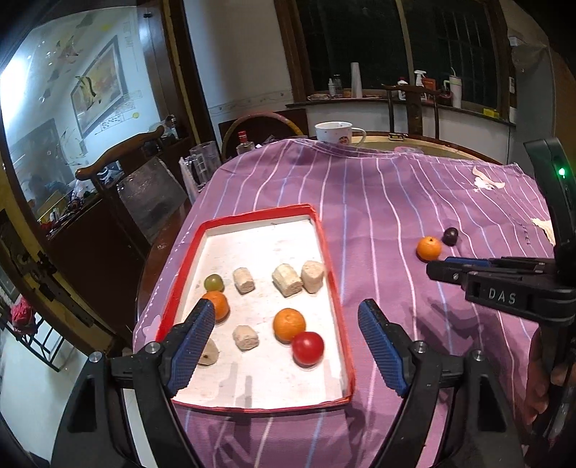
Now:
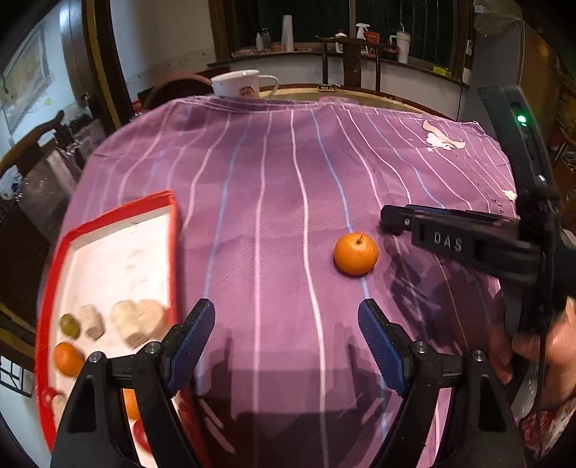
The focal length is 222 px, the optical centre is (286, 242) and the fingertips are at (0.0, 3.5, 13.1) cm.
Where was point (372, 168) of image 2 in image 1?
[436, 203]
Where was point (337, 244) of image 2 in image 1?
[418, 244]
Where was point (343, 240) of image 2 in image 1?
[422, 241]
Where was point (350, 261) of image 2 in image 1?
[426, 250]
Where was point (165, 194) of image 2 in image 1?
[305, 206]
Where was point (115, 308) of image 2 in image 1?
[280, 267]
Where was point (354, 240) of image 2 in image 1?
[428, 239]
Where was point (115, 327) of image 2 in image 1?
[273, 282]
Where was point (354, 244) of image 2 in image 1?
[428, 241]
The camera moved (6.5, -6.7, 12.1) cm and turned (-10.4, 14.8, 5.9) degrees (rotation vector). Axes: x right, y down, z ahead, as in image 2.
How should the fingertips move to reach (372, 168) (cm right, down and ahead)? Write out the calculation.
In image 1: (436, 203)
Lens distortion: too large to triangulate
Depth by eye ≈ 24.8 cm
Right of the camera ≈ 10.5 cm
Down from the camera ≈ -9.1 cm
From the fingertips = (right, down, depth) − fingertips = (10.5, -9.1, 24.8) − (0.0, 3.5, 13.1) = (10.5, -12.6, 11.7) cm
Between the fingers? no
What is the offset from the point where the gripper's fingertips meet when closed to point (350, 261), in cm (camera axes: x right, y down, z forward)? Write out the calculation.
In image 1: (426, 250)
Lens distortion: significant, but it mostly cancels in the depth
Without the rotation = (426, 250) rotated by (10.4, -14.8, -5.9) degrees = (355, 200)
Shift in y = 200 − 261 = -61 px
Pixels from centre = 200 − 242 = -42 px
Depth = (focal length × move down − pixels from centre × move ahead) ÷ shift = (222 × (-6.7) − (-42) × 12.1) ÷ (-61) = (-1487.4 − (-508.2)) ÷ (-61) = -979.2 ÷ (-61) = 16.1 cm
Right of the camera = (x − centre x) × depth ÷ focal length = (350 − 286) × 16.1 ÷ 222 = 4.6 cm
Down from the camera = (y − centre y) × depth ÷ focal length = (261 − 242) × 16.1 ÷ 222 = 1.4 cm
From the fingertips = (right, down, depth) − fingertips = (4.6, 1.4, 16.1) − (0.0, 3.5, 13.1) = (4.6, -2.1, 3.0) cm
Between the fingers? no
